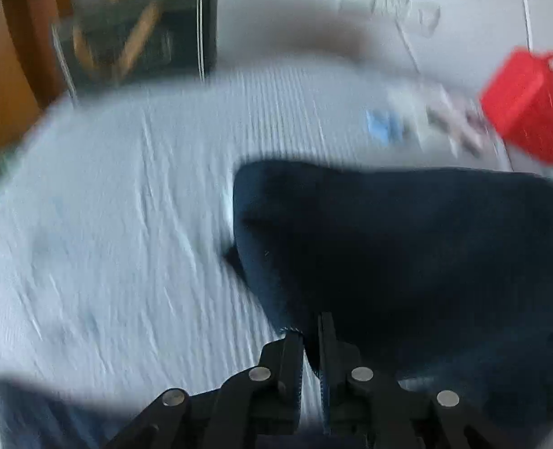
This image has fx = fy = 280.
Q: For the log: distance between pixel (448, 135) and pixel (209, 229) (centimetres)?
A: Approx. 45.2 cm
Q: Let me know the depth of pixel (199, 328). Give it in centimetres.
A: Approx. 25.3 cm
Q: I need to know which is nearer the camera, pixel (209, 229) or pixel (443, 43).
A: Pixel (209, 229)
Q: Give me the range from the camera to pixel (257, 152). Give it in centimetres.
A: Approx. 36.0 cm
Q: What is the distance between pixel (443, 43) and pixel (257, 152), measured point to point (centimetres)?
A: Approx. 57.9 cm
